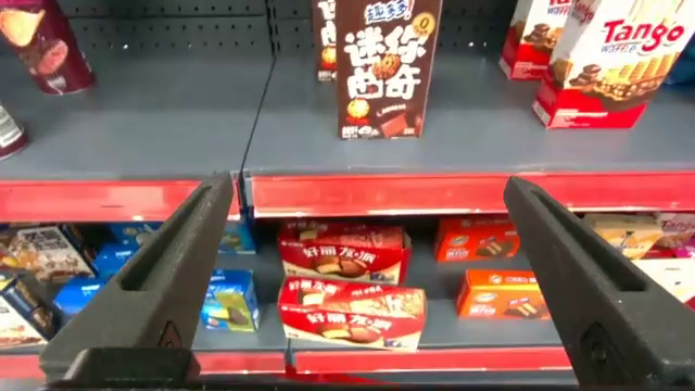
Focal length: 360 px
Question: Compute the norm of the vector from the brown biscuit box located at [387, 65] to the point at [224, 287]. Use inches. Reply in plain English.
Answer: approx 17.4 inches

Question: Now find how far the point at [219, 326] is from the point at [508, 38]. Use inches. Reply in plain English.
Answer: It comes to 26.2 inches.

Question: Find which of the point at [224, 287] and the brown biscuit box located at [387, 65] lies farther from the camera. Reply in plain English.
Answer: The point at [224, 287], I'd say.

Question: Camera distance of the point at [134, 165] in inches? Reply in plain English.
Answer: It's 14.0 inches away.

